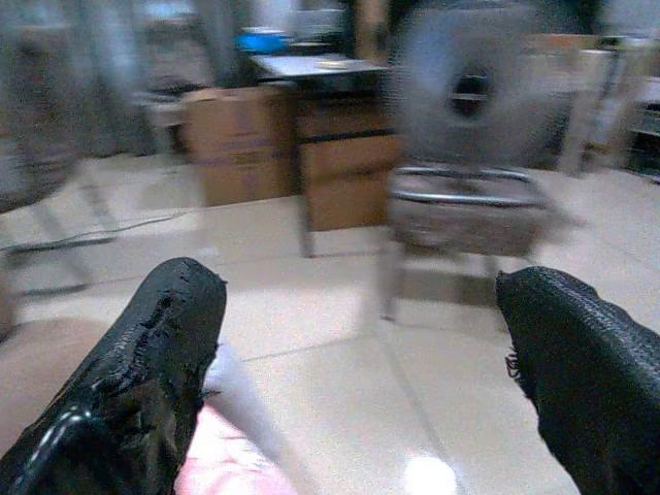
What's the distance to the surface at (446, 469) from the camera position?

35.3 inches

Tell me how far into the scene the surface at (382, 324) sits, measured from the camera.

50.2 inches

Please compute the straight-line distance between the surface at (424, 480) and the surface at (446, 469).

2.1 inches

Give the depth of the surface at (488, 60) relative to the camera.

37.4 inches

what is distance of the surface at (543, 110) to the camera

38.6 inches

what depth is the surface at (424, 480) at

34.7 inches

